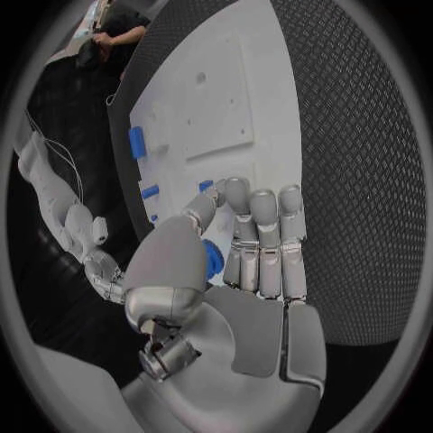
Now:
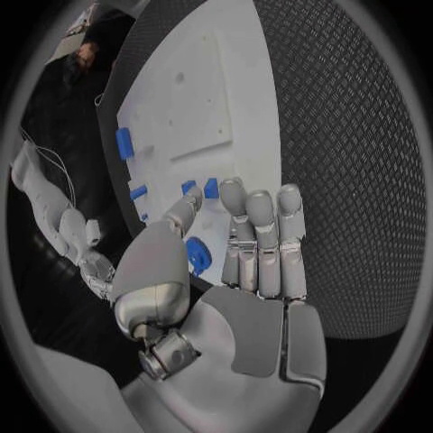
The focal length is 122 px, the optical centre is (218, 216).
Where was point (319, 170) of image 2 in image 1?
[337, 174]
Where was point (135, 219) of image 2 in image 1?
[144, 220]
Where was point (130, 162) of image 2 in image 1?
[141, 162]
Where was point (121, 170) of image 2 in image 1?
[131, 169]
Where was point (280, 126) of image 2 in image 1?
[301, 130]
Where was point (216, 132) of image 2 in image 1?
[237, 132]
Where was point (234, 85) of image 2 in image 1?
[256, 88]
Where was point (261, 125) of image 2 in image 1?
[282, 128]
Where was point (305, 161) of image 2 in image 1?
[324, 164]
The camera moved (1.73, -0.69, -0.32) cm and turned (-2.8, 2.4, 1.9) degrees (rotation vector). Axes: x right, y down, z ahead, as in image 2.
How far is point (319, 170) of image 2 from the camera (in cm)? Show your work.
Same point in image 1: (337, 174)
Lens distortion: too large to triangulate
Depth by eye ≈ 9.4 cm
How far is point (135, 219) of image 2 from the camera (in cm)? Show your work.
Same point in image 1: (144, 220)
Lens distortion: too large to triangulate
Depth by eye ≈ 41.6 cm
